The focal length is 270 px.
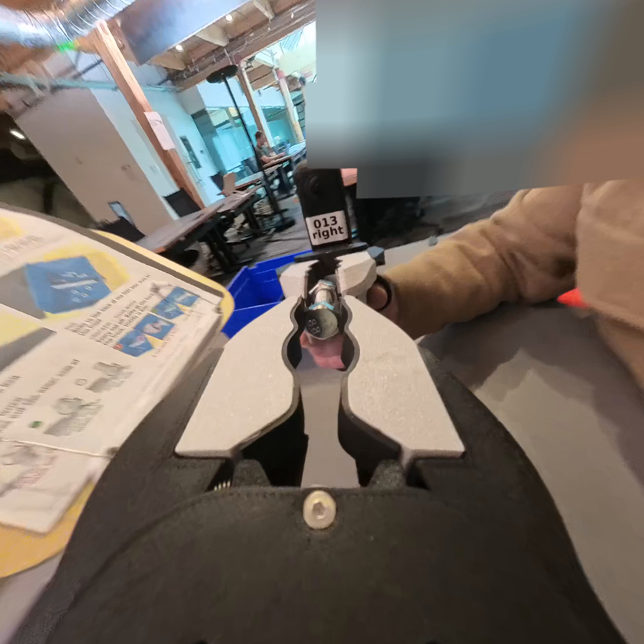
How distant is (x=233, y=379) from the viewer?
3.17 inches

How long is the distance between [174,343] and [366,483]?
270mm

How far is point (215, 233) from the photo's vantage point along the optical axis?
3.252 m

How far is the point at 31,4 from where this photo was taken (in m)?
3.016

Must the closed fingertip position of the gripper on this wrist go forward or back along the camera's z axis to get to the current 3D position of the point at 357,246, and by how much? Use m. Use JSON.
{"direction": "forward", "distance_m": 0.105}

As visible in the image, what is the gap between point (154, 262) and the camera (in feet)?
1.272

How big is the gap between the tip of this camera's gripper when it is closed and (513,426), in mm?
292

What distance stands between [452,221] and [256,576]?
2.865 metres

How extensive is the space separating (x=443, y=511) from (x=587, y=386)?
38.2 cm

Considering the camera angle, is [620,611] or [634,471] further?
[634,471]

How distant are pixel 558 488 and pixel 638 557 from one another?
0.181 feet

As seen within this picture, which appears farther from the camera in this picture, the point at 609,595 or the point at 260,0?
the point at 260,0

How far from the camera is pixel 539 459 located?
0.269m

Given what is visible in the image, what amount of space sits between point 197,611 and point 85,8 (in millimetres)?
4793

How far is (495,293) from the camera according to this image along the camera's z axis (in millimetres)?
380

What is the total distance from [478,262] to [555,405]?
0.194 metres

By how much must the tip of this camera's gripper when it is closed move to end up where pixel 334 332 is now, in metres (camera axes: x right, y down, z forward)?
(0.006, 0.015, -0.011)

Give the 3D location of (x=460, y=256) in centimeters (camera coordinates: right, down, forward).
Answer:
(19.2, -9.0, 37.5)

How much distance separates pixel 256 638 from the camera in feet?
0.119

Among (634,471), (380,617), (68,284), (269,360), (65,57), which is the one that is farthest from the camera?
(65,57)

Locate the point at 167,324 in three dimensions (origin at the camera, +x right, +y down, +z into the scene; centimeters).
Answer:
(-18.6, 0.3, 32.6)

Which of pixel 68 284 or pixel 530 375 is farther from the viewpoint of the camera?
pixel 530 375

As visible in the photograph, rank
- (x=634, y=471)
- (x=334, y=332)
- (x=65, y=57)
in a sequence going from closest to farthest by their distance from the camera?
(x=334, y=332), (x=634, y=471), (x=65, y=57)

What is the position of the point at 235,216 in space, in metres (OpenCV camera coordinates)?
(-1.059, -1.297, 3.312)

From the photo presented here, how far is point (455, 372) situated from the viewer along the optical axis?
376mm

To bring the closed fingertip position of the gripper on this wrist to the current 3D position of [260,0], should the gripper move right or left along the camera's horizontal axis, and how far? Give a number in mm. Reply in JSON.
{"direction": "left", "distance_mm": 1089}

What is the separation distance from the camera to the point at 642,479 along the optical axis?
23.5cm
